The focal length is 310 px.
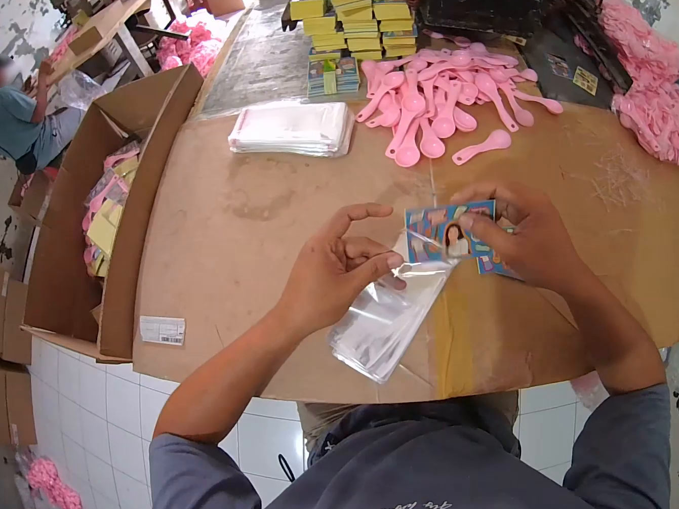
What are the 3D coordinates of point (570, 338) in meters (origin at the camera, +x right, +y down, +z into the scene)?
(0.307, 0.120, 0.325)

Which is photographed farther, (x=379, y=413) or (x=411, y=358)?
(x=379, y=413)

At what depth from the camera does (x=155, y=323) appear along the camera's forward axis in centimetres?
40.2

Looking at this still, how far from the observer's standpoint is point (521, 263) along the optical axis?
0.799 feet

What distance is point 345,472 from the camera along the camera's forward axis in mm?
305

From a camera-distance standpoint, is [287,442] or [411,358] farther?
[287,442]

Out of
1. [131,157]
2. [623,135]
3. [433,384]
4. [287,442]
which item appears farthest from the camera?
[287,442]

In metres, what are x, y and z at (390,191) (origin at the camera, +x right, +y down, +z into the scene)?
(0.069, -0.085, 0.414)

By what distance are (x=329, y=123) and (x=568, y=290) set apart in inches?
15.02

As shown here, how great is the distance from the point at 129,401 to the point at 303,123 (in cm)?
161.5

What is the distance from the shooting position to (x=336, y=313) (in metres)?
0.299

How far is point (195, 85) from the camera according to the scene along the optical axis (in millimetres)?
550

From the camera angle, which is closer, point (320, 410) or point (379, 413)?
point (379, 413)

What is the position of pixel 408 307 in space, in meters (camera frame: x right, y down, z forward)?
(0.082, 0.064, 0.363)

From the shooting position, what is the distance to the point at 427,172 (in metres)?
0.420

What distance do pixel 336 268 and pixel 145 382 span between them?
1.530 metres

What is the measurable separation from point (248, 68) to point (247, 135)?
24.7 centimetres

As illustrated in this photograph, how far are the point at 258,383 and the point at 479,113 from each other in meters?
0.514

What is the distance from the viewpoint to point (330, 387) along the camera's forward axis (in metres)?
0.353

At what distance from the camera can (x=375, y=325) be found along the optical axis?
36.1cm

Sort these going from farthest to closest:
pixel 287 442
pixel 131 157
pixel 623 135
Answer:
pixel 287 442, pixel 131 157, pixel 623 135

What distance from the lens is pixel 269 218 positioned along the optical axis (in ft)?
1.411

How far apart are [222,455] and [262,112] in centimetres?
50.2
